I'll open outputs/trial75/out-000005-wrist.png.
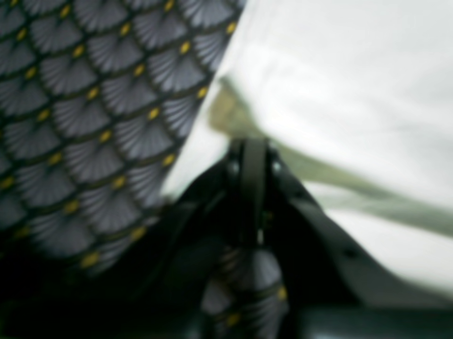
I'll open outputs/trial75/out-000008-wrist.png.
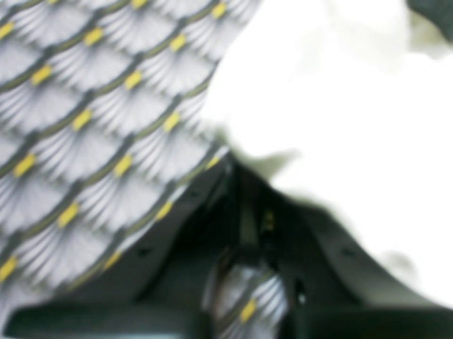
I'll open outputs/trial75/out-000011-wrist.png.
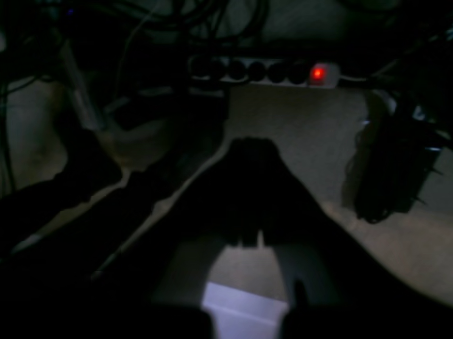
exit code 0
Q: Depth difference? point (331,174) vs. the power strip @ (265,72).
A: about 15.9 cm
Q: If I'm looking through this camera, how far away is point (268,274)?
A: about 89.6 cm
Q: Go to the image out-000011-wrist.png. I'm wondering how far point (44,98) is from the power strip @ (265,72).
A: about 64.9 cm
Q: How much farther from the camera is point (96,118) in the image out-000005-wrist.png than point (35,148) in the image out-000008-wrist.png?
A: 2.7 cm
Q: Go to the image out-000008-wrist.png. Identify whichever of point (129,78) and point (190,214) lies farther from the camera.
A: point (129,78)
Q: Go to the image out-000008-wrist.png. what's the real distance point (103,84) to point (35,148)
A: about 3.9 cm
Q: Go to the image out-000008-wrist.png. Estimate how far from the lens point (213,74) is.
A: about 12.1 cm
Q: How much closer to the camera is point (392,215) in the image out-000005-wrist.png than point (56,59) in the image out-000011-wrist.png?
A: 55.0 cm
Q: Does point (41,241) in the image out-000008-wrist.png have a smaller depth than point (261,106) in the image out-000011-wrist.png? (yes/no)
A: yes
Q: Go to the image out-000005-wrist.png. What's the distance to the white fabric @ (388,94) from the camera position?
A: about 12.5 cm
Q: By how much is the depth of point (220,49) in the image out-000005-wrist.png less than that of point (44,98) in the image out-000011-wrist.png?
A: 63.8 cm
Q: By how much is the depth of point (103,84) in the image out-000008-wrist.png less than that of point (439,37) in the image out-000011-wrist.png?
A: 28.2 cm
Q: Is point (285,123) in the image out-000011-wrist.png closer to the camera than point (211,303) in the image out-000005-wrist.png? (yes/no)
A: no
